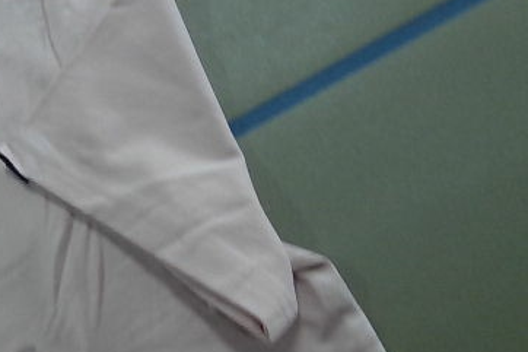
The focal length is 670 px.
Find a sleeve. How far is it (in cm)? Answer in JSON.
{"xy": [126, 139], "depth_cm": 33.8}
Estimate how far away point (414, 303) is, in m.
0.289
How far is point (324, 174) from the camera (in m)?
0.313
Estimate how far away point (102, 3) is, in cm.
36.7
